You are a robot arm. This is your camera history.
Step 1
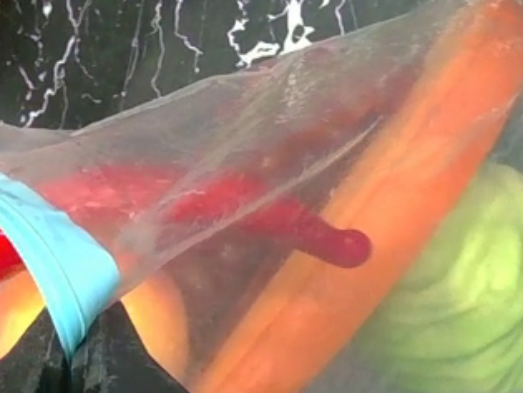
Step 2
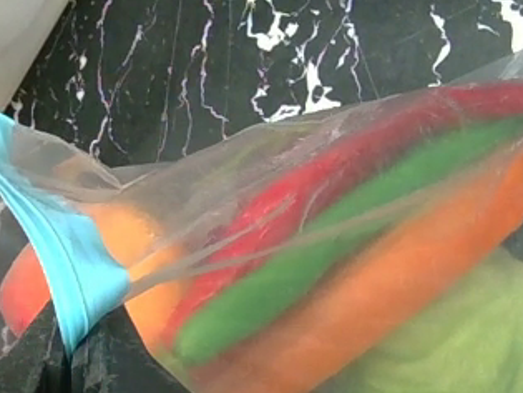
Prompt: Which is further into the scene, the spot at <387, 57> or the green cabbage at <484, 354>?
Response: The spot at <387, 57>

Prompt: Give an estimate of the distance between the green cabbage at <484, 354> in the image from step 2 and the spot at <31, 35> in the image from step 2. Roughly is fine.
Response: 327 millimeters

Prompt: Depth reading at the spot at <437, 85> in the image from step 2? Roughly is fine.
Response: 382 millimeters

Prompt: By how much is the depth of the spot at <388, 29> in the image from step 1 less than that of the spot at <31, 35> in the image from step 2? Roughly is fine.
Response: 95 millimeters

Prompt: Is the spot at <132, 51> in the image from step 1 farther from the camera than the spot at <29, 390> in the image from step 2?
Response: Yes

